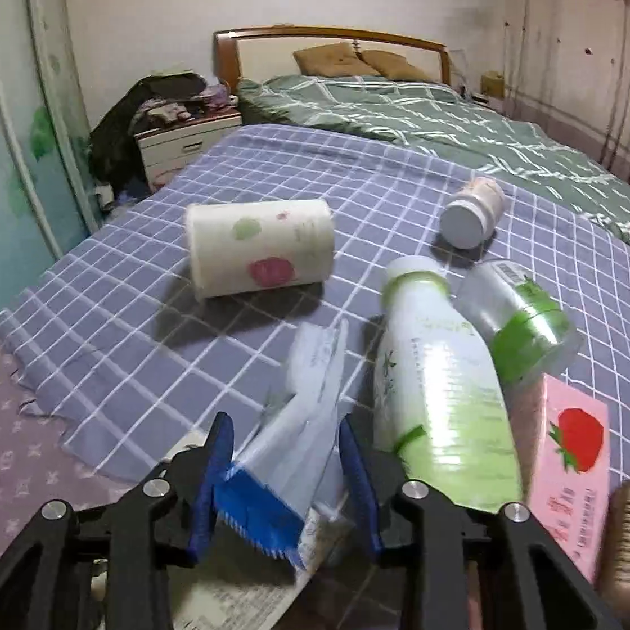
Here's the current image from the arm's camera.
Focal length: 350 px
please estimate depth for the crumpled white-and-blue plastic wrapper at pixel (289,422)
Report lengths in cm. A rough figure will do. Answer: Around 12 centimetres.
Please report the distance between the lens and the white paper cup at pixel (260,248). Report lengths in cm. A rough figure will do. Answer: Around 19 centimetres.
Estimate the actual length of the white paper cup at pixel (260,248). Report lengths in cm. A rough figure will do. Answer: Around 9 centimetres.
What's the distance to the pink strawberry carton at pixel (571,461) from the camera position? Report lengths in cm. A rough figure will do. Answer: Around 10 centimetres.
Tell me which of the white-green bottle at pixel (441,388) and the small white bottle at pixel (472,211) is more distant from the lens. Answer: The small white bottle.
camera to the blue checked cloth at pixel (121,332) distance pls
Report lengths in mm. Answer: Around 210 millimetres.
